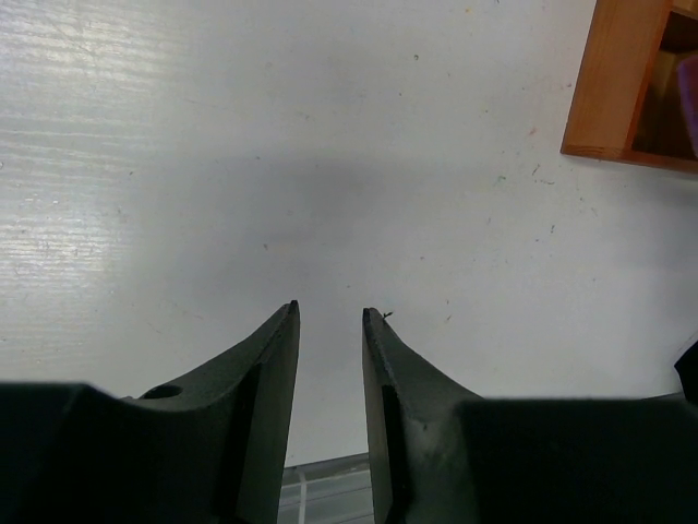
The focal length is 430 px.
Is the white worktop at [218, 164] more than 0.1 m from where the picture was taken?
yes
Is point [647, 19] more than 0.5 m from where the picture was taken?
no
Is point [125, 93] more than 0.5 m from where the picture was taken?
no
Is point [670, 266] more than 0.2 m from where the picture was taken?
yes
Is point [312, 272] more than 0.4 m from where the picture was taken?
no
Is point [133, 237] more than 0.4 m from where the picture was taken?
no
